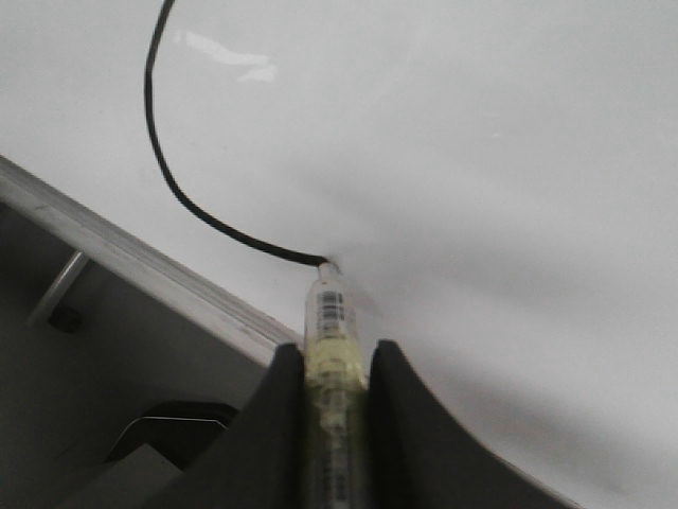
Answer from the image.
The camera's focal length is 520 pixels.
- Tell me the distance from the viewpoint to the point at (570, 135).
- Its depth is about 127 millimetres.
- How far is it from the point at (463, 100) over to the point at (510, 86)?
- Estimated: 12 millimetres.
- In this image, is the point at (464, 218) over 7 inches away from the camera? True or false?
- false
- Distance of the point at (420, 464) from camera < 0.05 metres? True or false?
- false
